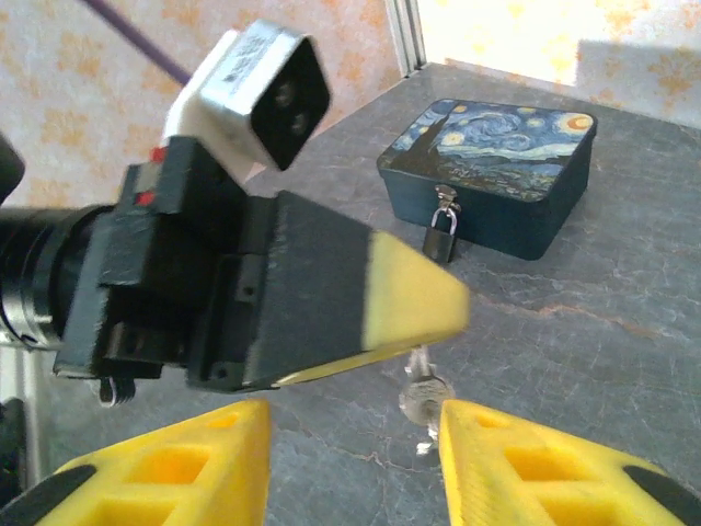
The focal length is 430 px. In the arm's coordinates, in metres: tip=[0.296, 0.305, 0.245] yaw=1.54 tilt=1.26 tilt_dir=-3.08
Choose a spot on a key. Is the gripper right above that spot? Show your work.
Key: at (423, 397)
Going straight down, the gripper lands: below the picture
Error right in the picture ~ 0.010 m
Error up in the picture ~ 0.023 m
Picture right, in the arm's axes = (cos(yaw), sin(yaw)) = (cos(1.54), sin(1.54)) = (0.031, 1.000)
Picture up, in the arm's axes = (-sin(yaw), cos(yaw)) = (-1.000, 0.031)
Move = error right * picture right + error up * picture up = 0.010 * (0.031, 1.000) + 0.023 * (-1.000, 0.031) = (-0.023, 0.011) m
Goal = tip + move = (0.296, 0.305) + (-0.023, 0.011) = (0.273, 0.316) m
Distance to move = sqrt((-0.023)**2 + 0.011**2) = 0.025 m
Lined up (within 0.02 m)? 0.025 >= 0.02, so no
